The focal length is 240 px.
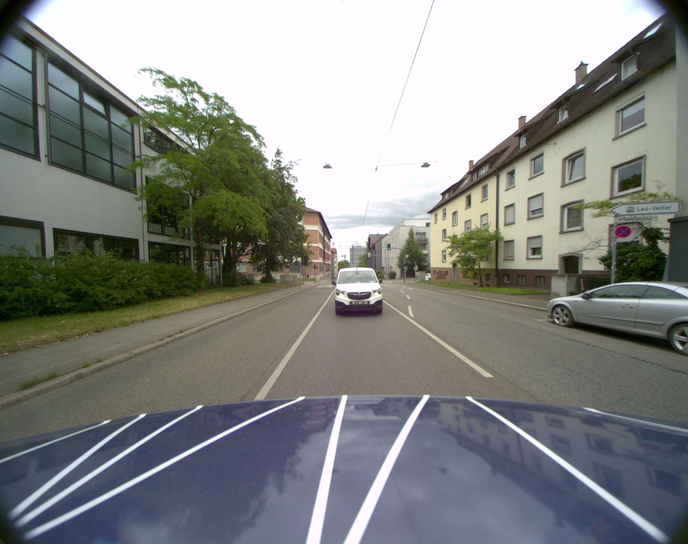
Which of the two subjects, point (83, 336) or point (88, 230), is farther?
point (88, 230)

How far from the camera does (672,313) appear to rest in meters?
4.78

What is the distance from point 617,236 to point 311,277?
5070 cm

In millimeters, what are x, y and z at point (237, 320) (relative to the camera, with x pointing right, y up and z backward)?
(-4081, -1723, -9141)

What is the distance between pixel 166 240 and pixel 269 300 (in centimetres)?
887

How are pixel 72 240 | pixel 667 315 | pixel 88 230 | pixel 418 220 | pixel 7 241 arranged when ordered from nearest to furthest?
pixel 667 315
pixel 7 241
pixel 88 230
pixel 72 240
pixel 418 220

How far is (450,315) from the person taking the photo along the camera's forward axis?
971cm

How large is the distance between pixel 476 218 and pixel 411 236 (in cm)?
3017

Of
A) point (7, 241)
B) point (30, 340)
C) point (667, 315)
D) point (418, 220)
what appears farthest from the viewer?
point (418, 220)

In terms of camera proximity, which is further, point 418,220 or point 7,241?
point 418,220

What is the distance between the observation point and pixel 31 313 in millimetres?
7632

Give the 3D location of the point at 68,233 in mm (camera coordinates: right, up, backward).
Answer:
(-12420, 1833, -10820)

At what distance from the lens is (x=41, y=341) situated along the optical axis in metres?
5.46

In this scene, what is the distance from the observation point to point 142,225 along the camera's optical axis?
1477cm

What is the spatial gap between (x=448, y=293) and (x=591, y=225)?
30.4ft

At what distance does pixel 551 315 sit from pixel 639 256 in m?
5.22

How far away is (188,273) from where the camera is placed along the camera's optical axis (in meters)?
13.6

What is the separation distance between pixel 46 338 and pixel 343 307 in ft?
25.6

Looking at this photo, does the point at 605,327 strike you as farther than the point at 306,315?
No

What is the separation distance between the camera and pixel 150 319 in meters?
8.10

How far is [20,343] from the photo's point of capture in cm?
525

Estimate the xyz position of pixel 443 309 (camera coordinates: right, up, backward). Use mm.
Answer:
(4521, -1609, -11117)

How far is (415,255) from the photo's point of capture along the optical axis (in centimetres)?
5360
